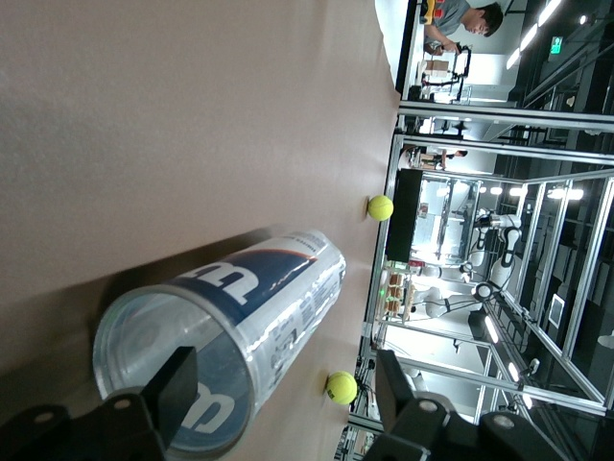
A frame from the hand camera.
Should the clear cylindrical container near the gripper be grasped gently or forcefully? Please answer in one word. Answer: Gently
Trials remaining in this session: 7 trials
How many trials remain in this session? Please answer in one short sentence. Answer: There are 7 trials remaining in this session.
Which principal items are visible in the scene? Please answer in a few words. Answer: Clear container, two yellow balls, table, gripper, metal frames, robot arms, person
Tell me how far it is between point (29, 24) and point (16, 327). [millimeters] Just the number. Answer: 97
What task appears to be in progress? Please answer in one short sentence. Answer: The gripper appears to be handling a clear container, possibly in order to put tennis balls into it.
dist point (210, 115) to point (131, 221)? [millimeters] Just the number. Answer: 82
What is the distance between the can at pixel (259, 299) and point (436, 405), measured point to point? [millimeters] Just the number. Answer: 89
